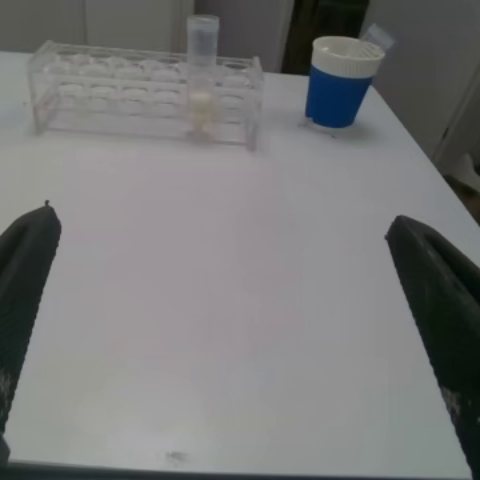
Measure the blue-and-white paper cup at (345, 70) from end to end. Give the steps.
True size ≈ 10.1 cm
Edges: (339, 127), (350, 37)
Apparent size = √((350 - 339)² + (127 - 37)²) = 91 px
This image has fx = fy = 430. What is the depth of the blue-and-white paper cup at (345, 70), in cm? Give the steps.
Depth = focal length · true size / apparent size = 430 · 10.1 / 91 = 47.7 cm
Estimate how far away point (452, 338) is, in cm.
8.6
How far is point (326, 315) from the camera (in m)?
0.300
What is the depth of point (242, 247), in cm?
34.8
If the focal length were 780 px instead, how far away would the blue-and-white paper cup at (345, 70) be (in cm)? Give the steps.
Depth = focal length · true size / apparent size = 780 · 10.1 / 91 = 86.6 cm
